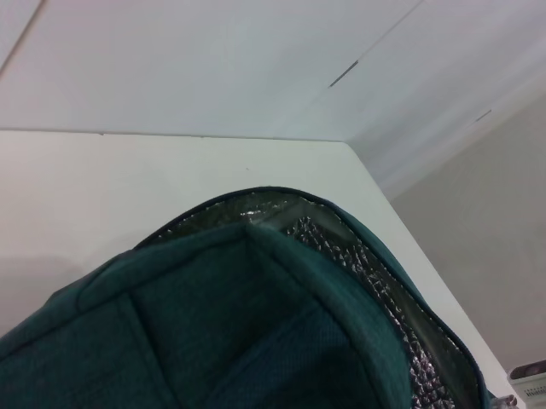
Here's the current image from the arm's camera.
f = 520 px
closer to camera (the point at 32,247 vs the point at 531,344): point at 32,247
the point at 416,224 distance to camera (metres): 1.68
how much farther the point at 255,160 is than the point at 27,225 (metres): 0.27
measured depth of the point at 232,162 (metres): 0.59
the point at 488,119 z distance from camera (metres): 1.34
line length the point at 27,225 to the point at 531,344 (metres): 1.60
